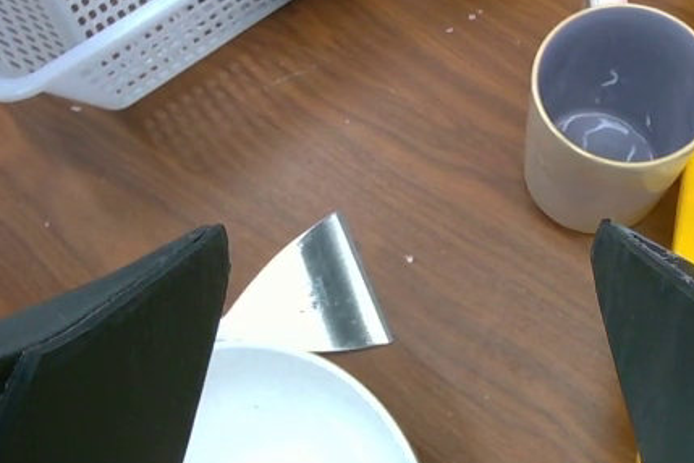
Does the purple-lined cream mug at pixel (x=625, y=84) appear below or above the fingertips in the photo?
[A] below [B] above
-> B
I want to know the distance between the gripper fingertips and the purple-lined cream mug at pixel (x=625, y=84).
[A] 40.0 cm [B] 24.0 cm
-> B
